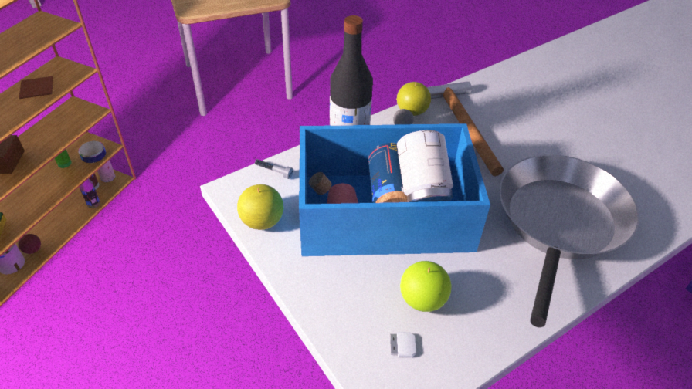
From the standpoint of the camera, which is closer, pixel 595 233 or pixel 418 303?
pixel 418 303

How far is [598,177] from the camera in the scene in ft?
3.601

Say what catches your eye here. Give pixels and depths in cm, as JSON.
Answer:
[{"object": "bottle", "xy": [351, 80], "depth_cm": 100.1}, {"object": "jar", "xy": [425, 167], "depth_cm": 91.2}, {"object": "bolt", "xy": [276, 168], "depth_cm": 111.9}, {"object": "pan", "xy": [566, 214], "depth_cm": 106.9}]

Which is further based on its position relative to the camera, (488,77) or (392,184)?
(488,77)

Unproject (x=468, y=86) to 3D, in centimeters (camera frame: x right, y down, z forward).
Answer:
(27.2, -24.1, 130.3)

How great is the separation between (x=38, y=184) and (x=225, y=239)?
647mm

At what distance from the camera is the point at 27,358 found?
1.709 m

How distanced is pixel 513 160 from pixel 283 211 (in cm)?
47.0

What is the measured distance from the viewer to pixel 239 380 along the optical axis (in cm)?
167.5

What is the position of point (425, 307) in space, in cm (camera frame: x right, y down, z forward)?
(12.1, 17.1, 88.6)

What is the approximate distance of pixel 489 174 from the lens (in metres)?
1.144

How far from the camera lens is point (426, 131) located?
3.048 feet

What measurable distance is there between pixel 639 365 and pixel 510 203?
0.990 m

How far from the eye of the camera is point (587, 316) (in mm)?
949

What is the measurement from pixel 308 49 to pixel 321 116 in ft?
1.718

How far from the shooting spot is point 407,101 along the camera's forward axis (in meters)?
1.220

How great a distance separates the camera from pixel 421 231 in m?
0.962
